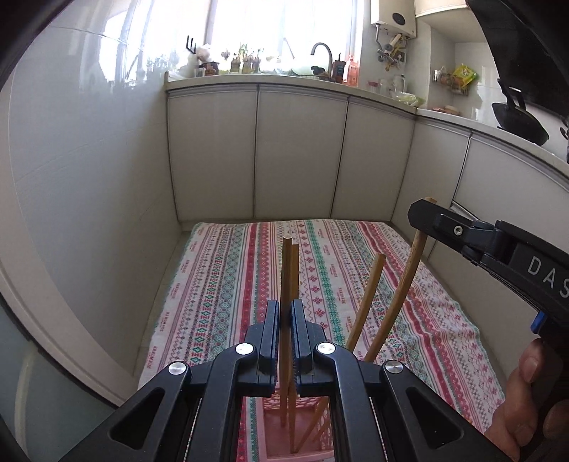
How much extra distance from the camera does the striped patterned cloth @ <338, 270> have compared with the spot at <149, 366>? Give it in inches. Use a full sentence. The range offset of the striped patterned cloth @ <338, 270> beyond the spot at <149, 366> is 8.8 in.
Given the pink lattice basket @ <273, 419> and the bent-looking chopstick @ <409, 277>, return the one farther from the camera. Use a full sentence. Of the pair the pink lattice basket @ <273, 419> and the bent-looking chopstick @ <409, 277>, the one farther out is the pink lattice basket.
how far away is the spot at <219, 327> from the camera in this shot
Give it in inches. Use a full sentence. In camera coordinates, the spot at <219, 327> has a depth of 12.6 in.
what depth is the spot at <216, 338> at
Give it in inches. Use a full sentence. Seen from the camera, the spot at <216, 338> lies at a depth of 11.9 in.
